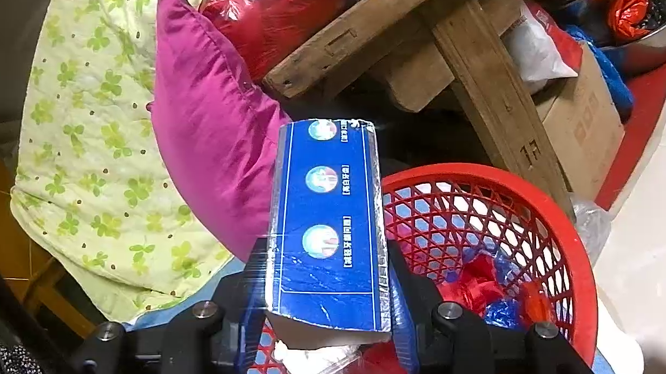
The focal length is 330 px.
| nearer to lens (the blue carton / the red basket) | the blue carton |
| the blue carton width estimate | 1.5 inches |
